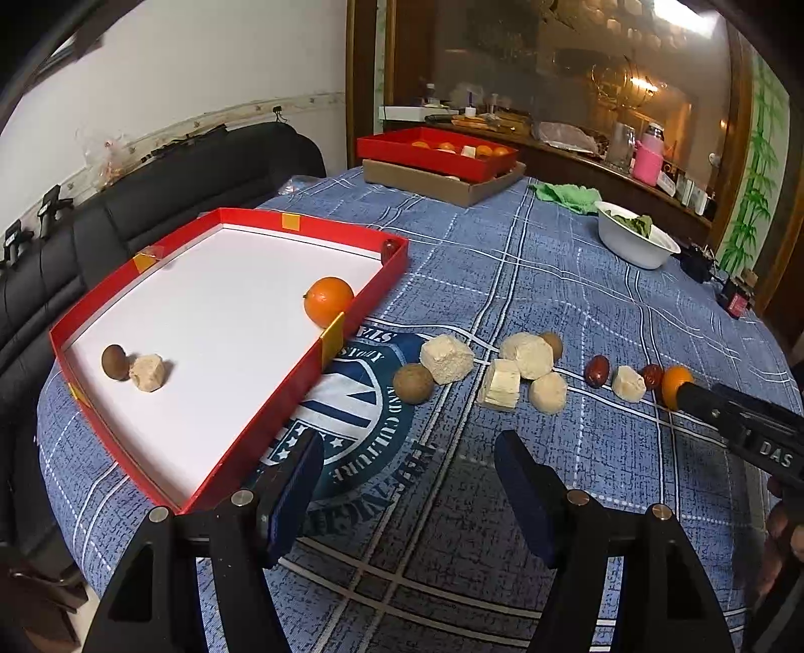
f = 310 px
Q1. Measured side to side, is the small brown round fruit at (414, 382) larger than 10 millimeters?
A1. Yes.

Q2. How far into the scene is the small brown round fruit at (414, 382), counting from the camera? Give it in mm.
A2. The small brown round fruit at (414, 382) sits about 161 millimeters away.

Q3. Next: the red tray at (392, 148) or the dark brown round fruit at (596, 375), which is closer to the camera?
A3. The closer one is the dark brown round fruit.

